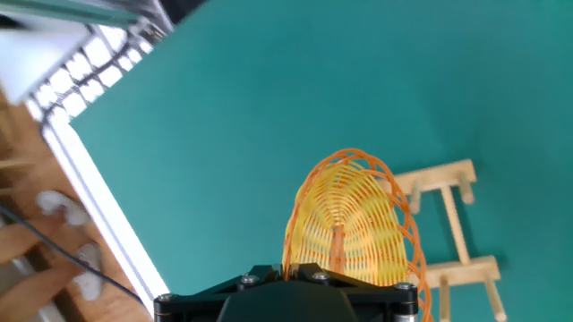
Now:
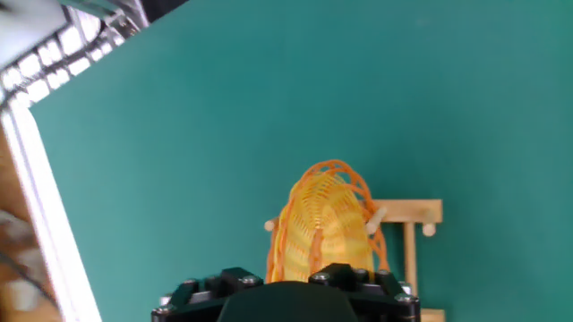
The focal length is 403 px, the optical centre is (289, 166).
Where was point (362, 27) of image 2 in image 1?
out of view
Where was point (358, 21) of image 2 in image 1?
out of view
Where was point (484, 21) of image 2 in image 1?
out of view
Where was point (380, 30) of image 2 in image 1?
out of view
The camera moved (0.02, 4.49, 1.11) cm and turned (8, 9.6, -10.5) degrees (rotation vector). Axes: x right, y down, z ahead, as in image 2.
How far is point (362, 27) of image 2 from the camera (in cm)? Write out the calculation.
In image 1: out of view, so can't triangulate
Estimated depth ≈ 41.0 cm
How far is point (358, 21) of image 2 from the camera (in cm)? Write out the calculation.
In image 1: out of view, so can't triangulate
Estimated depth ≈ 41.1 cm
